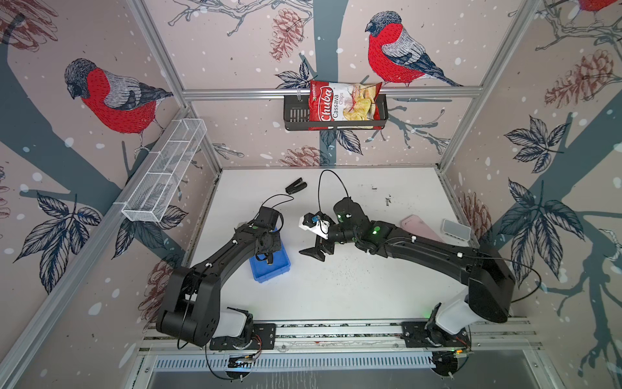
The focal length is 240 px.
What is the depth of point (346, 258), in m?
0.915
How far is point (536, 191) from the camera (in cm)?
72.4
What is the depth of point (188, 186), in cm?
101.1
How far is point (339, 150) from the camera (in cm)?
119.4
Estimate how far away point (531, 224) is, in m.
0.753
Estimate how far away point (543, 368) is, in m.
0.701
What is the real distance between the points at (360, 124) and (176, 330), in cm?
80.5
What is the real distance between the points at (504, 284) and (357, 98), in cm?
69.4
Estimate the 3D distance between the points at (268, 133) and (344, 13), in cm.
57.2
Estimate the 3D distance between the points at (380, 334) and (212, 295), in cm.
58.5
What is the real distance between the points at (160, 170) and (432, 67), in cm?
104.7
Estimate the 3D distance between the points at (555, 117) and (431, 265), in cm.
57.9
